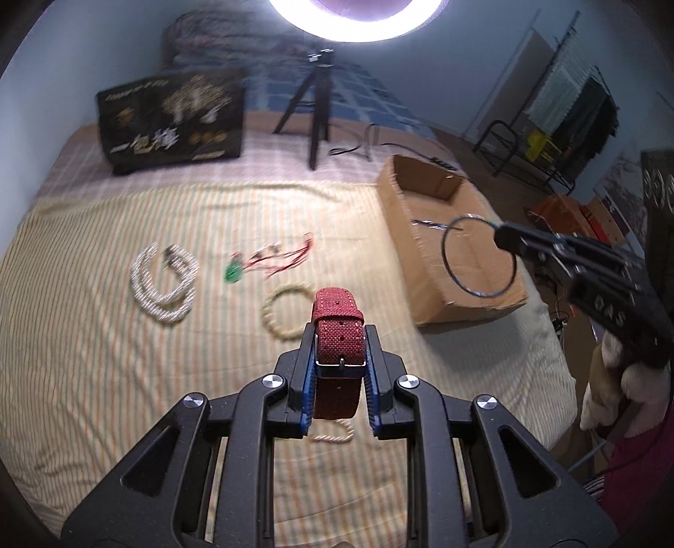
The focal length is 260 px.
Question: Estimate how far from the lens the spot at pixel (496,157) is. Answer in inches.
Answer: 74.5 in.

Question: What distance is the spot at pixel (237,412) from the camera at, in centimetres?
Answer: 6.3 cm.

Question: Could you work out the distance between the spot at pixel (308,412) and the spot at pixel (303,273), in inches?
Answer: 8.7 in.

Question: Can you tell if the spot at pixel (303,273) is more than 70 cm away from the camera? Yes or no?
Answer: No.

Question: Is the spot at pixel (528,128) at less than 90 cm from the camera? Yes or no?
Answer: No.

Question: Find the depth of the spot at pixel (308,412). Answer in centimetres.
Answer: 7.3 cm.

